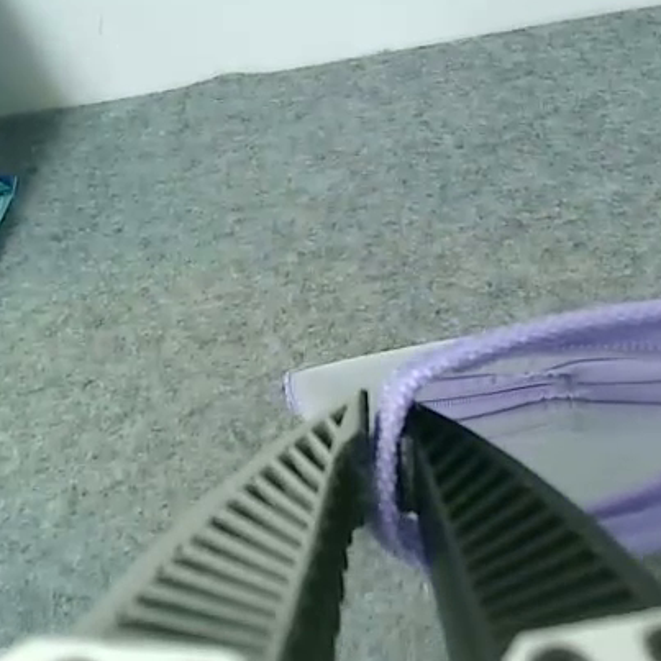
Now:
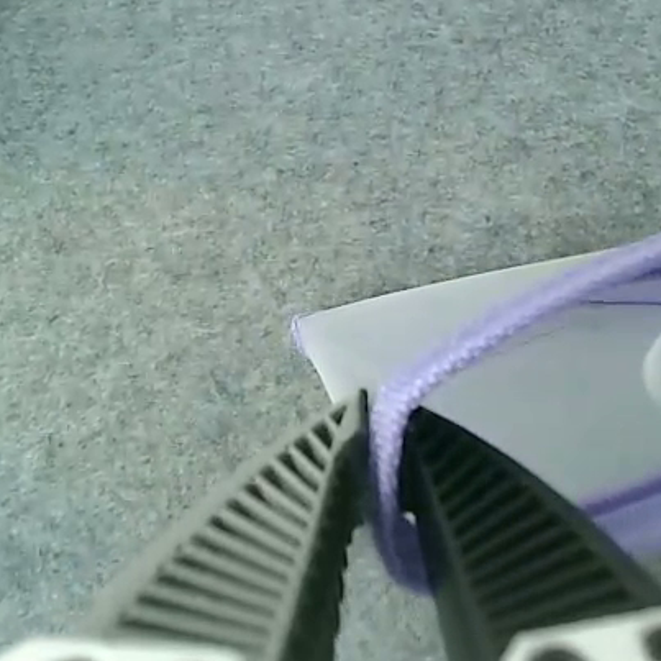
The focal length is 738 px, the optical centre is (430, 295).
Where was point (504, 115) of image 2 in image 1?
[501, 201]
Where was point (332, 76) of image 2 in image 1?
[349, 178]
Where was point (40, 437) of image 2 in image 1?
[65, 487]
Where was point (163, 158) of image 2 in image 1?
[198, 247]
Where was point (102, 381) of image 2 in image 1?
[128, 435]
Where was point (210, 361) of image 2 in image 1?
[230, 414]
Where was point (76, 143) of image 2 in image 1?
[122, 239]
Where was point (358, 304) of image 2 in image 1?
[364, 358]
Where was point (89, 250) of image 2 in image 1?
[126, 324]
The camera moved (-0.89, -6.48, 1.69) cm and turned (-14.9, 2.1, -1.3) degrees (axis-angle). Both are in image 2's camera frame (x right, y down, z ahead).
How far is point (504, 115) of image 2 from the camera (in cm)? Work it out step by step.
Match in image 1: (501, 201)
Lens distortion: small
With the camera's turn undone = (501, 201) rotated by (14.9, -2.1, 1.3) degrees = (482, -3)
Disparity in y = -3 − 115 = -118 px
Pixels from centre = -3 − 295 = -298 px
Depth = (focal length × move down − pixels from centre × move ahead) ÷ disparity = (738 × (-6.48) − (-298) × 1.69) ÷ (-118) = (-4782.24 − (-503.62)) ÷ (-118) = -4278.62 ÷ (-118) = 36.3 cm
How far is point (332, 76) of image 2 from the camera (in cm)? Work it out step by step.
Match in image 1: (349, 178)
Lens distortion: small
With the camera's turn undone = (349, 178) rotated by (14.9, -2.1, 1.3) degrees = (319, -36)
Disparity in y = -36 − 76 = -112 px
Pixels from centre = -36 − 295 = -331 px
Depth = (focal length × move down − pixels from centre × move ahead) ÷ disparity = (738 × (-6.48) − (-331) × 1.69) ÷ (-112) = (-4782.24 − (-559.39)) ÷ (-112) = -4222.85 ÷ (-112) = 37.7 cm
